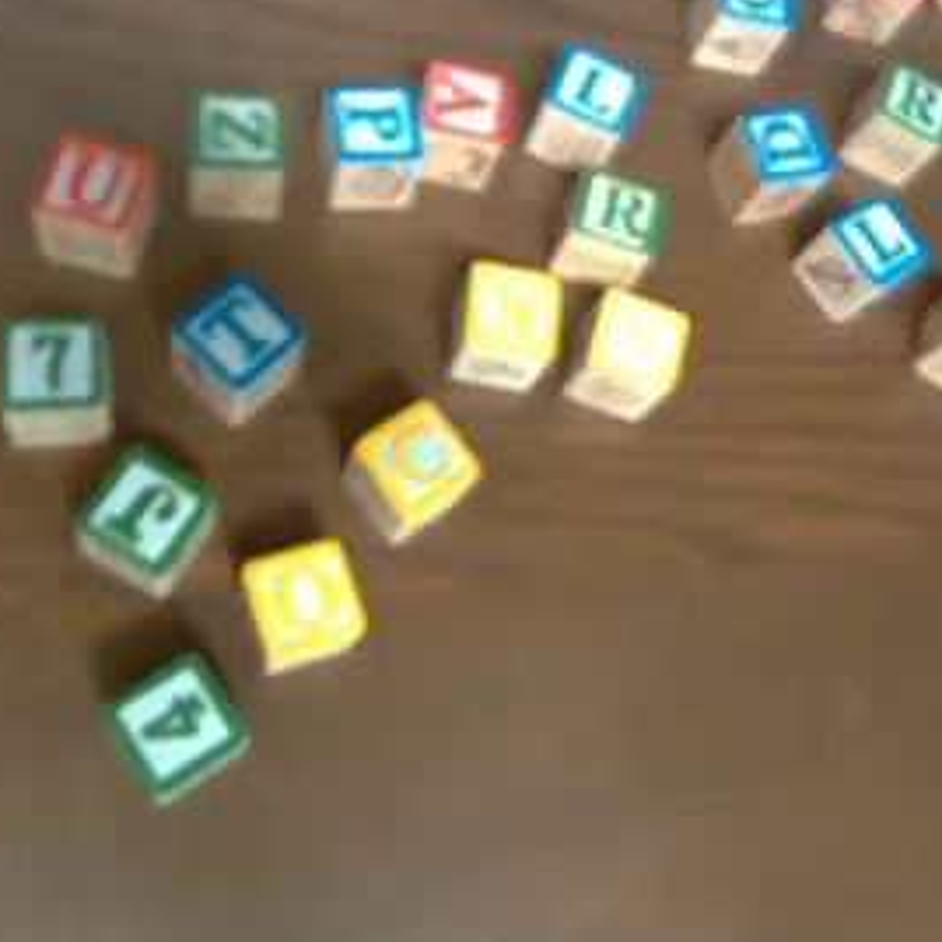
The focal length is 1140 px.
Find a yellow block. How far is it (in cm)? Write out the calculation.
Position in the image: (418, 456)
Edge pixels: (389, 417), (447, 505)
Size in pixels = √((447 - 389)² + (505 - 417)²) = 105 px
Physical size ≈ 3.3 cm
Distance = focal length × physical size / size in pixels = 1140 × 3.3 / 105 = 35.8 cm
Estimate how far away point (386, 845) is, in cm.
34.5
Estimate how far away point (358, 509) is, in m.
0.374
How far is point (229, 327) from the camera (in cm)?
35.0
